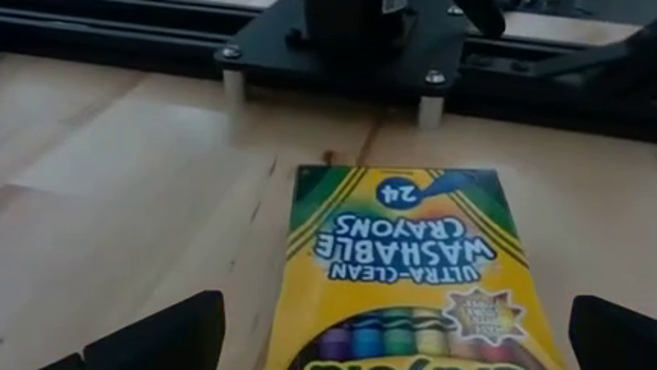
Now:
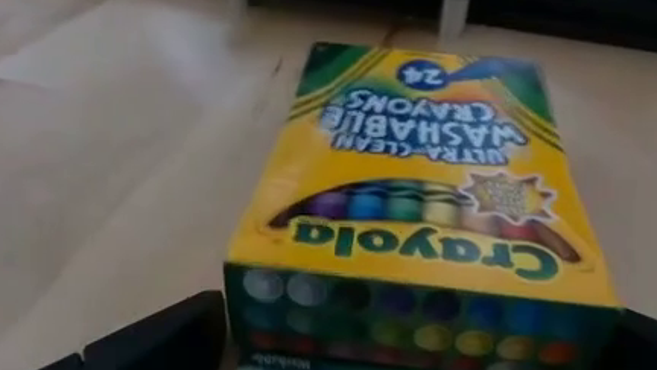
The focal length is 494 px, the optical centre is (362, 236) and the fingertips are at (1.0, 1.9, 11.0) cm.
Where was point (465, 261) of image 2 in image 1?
out of view
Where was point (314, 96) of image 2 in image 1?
[306, 226]
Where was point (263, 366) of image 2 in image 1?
out of view
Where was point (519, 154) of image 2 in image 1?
[489, 268]
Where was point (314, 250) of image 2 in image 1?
out of view
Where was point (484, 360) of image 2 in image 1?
out of view
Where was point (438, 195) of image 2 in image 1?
[426, 322]
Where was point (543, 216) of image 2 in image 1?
[516, 334]
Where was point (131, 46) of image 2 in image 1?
[142, 147]
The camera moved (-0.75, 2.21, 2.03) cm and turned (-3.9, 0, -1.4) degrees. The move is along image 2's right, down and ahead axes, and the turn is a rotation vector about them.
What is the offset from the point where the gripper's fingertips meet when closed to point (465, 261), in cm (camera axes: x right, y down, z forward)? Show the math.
Same point in image 1: out of view, so can't triangulate
Estimated depth ~ 9.2 cm
Right of the camera = (x - centre x) * depth / focal length = (465 - 362) * 9.2 / 494 = 1.9 cm
Down from the camera = (y - centre y) * depth / focal length = (261 - 236) * 9.2 / 494 = 0.5 cm
From the fingertips = (right, down, depth) - fingertips = (1.9, 0.5, 9.2) - (1.0, 1.9, 11.0) = (0.9, -1.4, -1.8) cm
Between the fingers? no
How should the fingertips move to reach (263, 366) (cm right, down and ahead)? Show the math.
Same point in image 1: out of view, so can't triangulate
Estimated depth ~ 10.3 cm
Right of the camera = (x - centre x) * depth / focal length = (263 - 362) * 10.3 / 494 = -2.1 cm
Down from the camera = (y - centre y) * depth / focal length = (366 - 236) * 10.3 / 494 = 2.7 cm
From the fingertips = (right, down, depth) - fingertips = (-2.1, 2.7, 10.3) - (1.0, 1.9, 11.0) = (-3.1, 0.8, -0.7) cm
Between the fingers? maybe
